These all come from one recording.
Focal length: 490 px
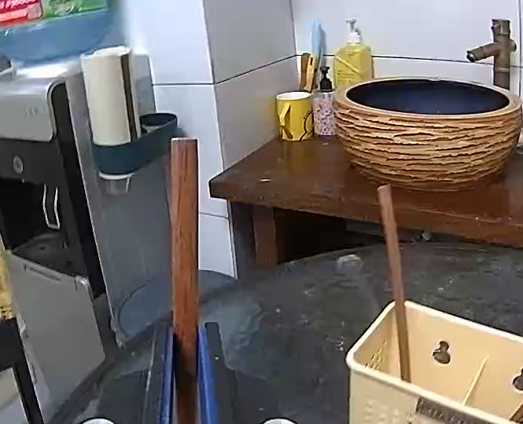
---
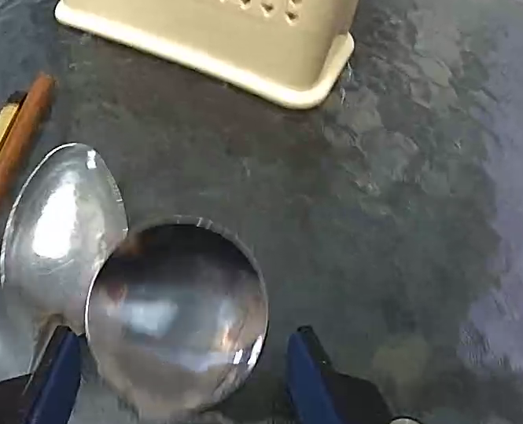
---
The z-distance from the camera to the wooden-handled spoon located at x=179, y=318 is 111 millimeters.
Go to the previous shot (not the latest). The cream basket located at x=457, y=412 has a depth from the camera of 225 millimeters.
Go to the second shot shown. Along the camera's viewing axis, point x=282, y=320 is 137 millimeters out.
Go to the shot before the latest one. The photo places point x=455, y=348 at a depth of 293 millimeters.
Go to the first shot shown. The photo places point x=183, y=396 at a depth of 118 millimeters.
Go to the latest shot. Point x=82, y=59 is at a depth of 190 millimeters.
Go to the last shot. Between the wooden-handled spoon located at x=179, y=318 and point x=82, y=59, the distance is 134 millimeters.
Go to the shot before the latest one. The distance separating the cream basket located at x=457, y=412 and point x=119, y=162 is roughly 761 millimeters.
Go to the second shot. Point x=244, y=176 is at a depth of 165 millimeters.
